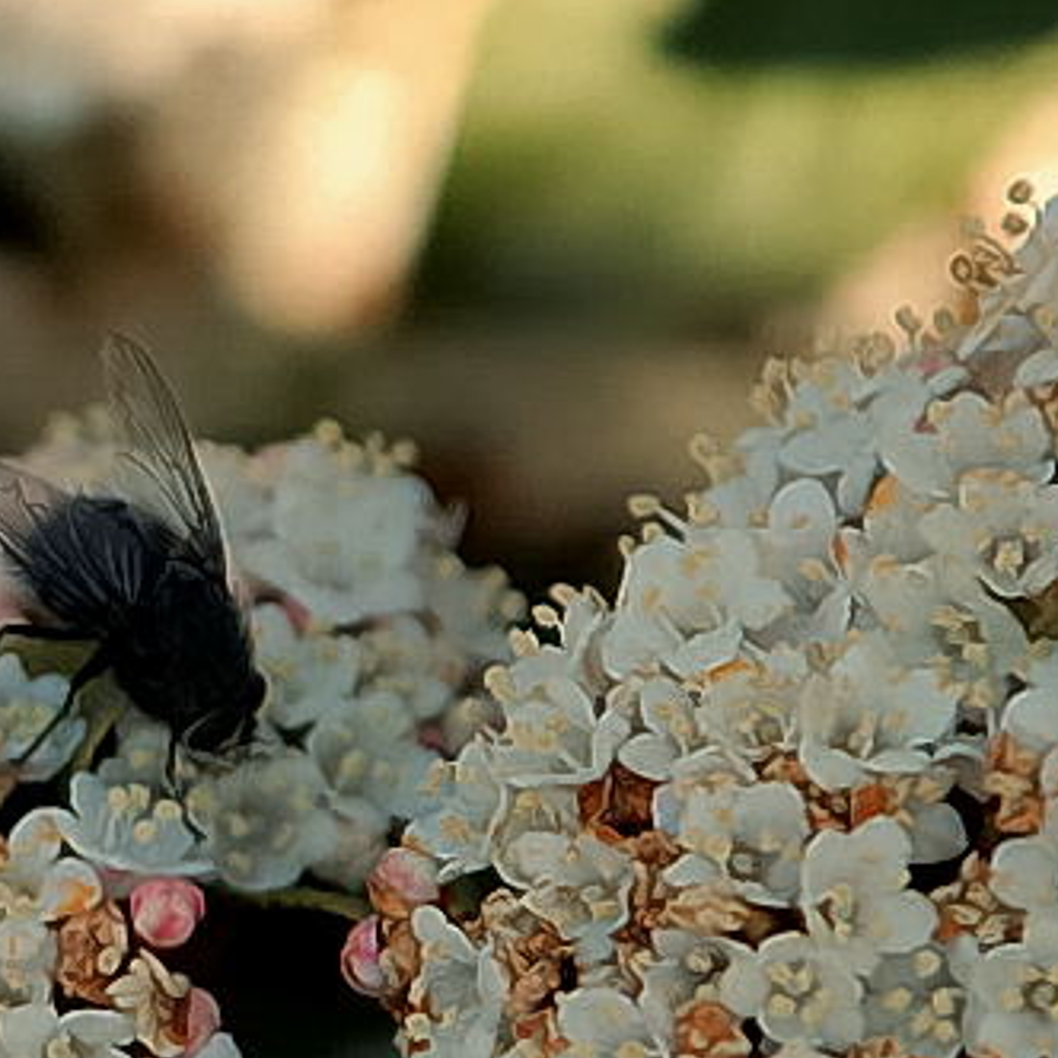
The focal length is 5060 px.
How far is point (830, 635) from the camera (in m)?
0.182
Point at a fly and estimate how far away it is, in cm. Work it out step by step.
Position in the image: (135, 568)
Endpoints: (106, 339), (215, 753)
Size in the image = √((215 - 106)² + (753 - 339)²) = 428 px
Actual size ≈ 1.6 cm
Depth = focal length × actual size / size in the image = 5060 × 1.6 / 428 = 18.9 cm
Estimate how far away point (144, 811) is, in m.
0.192
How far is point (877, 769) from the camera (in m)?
0.178
